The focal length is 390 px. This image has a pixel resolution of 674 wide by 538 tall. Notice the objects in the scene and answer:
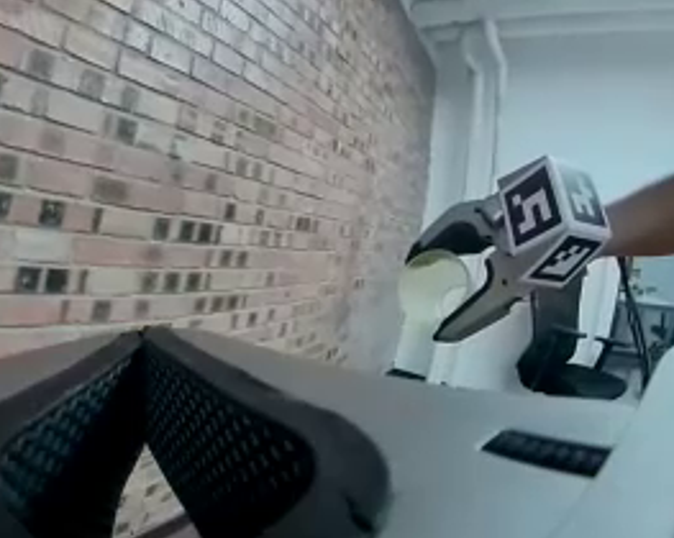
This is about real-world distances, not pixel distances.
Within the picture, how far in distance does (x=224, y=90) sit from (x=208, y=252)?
39.9cm

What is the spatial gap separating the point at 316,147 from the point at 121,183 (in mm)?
812

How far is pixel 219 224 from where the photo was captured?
36.86 inches

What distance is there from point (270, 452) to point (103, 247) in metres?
0.699

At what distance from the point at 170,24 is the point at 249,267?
0.697 metres

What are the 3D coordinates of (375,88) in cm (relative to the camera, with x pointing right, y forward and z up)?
(22.4, 177.1, 80.8)

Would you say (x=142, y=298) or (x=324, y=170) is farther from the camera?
(x=324, y=170)

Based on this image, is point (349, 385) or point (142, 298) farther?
point (142, 298)

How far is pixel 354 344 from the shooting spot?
223.9 cm

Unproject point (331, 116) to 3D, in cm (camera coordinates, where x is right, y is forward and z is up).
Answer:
(0.7, 139.5, 54.0)

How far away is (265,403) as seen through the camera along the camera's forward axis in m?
0.076

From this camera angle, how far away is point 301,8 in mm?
1073

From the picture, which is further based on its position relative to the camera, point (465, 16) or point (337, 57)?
point (465, 16)

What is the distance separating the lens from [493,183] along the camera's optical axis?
272.7cm

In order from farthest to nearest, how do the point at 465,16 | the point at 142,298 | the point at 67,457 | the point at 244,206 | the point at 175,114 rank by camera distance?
the point at 465,16 → the point at 244,206 → the point at 142,298 → the point at 175,114 → the point at 67,457

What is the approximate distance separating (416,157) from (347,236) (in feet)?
3.942

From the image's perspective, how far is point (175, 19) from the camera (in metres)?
0.632

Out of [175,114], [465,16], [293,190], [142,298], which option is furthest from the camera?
[465,16]

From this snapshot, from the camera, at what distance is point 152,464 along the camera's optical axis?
98.0 cm

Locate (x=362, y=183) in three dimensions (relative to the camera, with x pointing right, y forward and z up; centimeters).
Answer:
(12.4, 180.7, 37.2)

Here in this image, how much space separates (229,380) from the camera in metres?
0.088

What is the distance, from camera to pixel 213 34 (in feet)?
2.454

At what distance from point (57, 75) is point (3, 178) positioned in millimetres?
195
